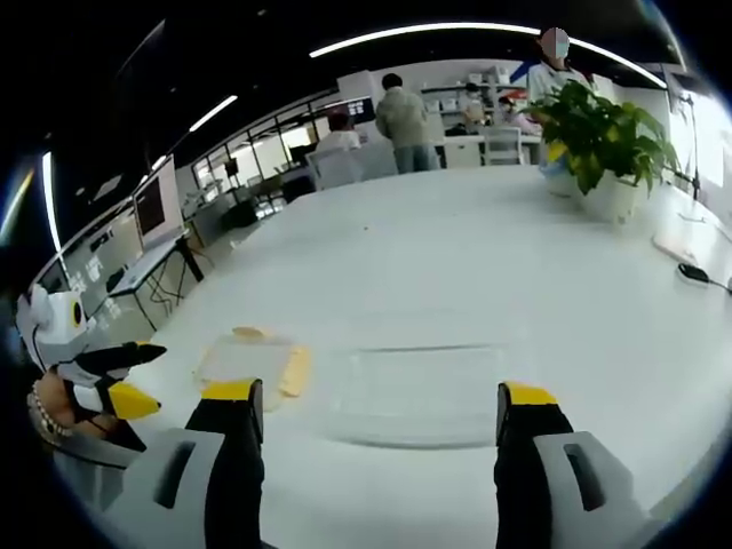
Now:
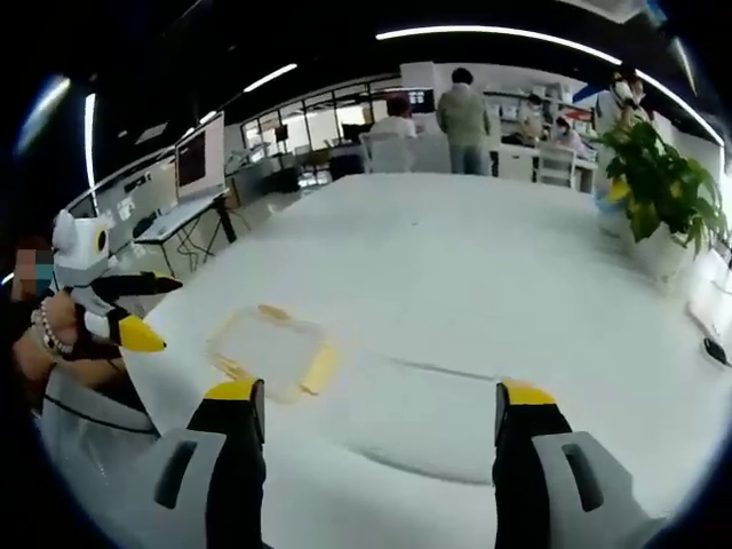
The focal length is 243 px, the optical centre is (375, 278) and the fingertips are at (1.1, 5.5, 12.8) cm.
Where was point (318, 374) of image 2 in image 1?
[296, 378]
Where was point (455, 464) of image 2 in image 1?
[451, 432]
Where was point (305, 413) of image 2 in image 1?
[290, 415]
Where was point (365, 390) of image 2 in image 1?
[342, 383]
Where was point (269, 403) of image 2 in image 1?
[264, 405]
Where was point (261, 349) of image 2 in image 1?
[241, 366]
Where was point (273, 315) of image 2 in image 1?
[248, 335]
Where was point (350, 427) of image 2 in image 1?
[336, 419]
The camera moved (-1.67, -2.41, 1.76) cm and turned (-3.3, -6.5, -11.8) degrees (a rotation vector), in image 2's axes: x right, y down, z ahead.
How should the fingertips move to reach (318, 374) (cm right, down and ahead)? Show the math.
Same point in image 1: (296, 378)
Lens distortion: small
With the camera's turn undone = (296, 378) rotated by (3.3, 6.5, 11.8) degrees = (310, 345)
Parallax in y = 345 - 374 = -29 px
Pixels from centre = 345 - 278 = 67 px
Depth = (focal length * move down - pixels from centre * move ahead) / parallax = (243 * (-2.41) - 67 * 1.76) / (-29) = (-585.63 - 117.92) / (-29) = -703.55 / (-29) = 24.3 cm
Right of the camera: about -6.1 cm
Down from the camera: about 10.4 cm
Offset = (right, down, depth) - fingertips = (-6.1, 10.4, 24.3) - (1.1, 5.5, 12.8) = (-7.2, 4.9, 11.5) cm
Between the fingers? no
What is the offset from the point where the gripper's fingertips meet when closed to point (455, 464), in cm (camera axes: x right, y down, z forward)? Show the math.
Same point in image 1: (451, 432)
Lens distortion: too large to triangulate
Depth by eye: about 15.1 cm
Right of the camera: about 6.8 cm
Down from the camera: about 15.8 cm
Offset = (right, down, depth) - fingertips = (6.8, 15.8, 15.1) - (1.1, 5.5, 12.8) = (5.7, 10.3, 2.3) cm
Between the fingers? no
